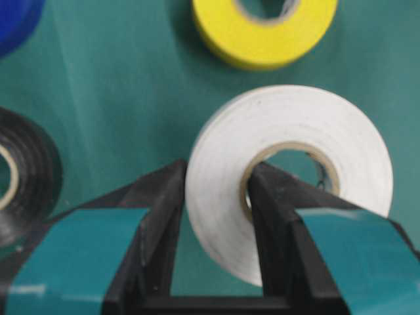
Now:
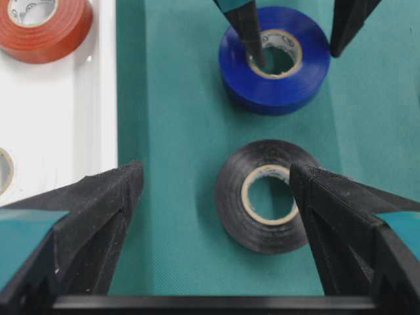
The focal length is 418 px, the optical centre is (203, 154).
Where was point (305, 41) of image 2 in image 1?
out of view
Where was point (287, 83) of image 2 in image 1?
out of view
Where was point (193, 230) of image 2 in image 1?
out of view
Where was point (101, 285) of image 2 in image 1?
on the gripper
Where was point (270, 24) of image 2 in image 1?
out of view
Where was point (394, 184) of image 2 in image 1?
[143, 133]
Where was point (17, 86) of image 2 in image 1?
out of view
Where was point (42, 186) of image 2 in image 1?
out of view
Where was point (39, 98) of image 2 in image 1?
out of view
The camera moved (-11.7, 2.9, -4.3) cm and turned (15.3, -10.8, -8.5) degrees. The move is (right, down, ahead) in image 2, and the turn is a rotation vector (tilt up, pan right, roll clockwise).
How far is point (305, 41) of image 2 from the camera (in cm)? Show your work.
Same point in image 1: out of view, so can't triangulate
Depth by eye ≈ 28.6 cm
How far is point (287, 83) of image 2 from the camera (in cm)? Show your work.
Same point in image 1: out of view, so can't triangulate
Depth by eye ≈ 27.8 cm
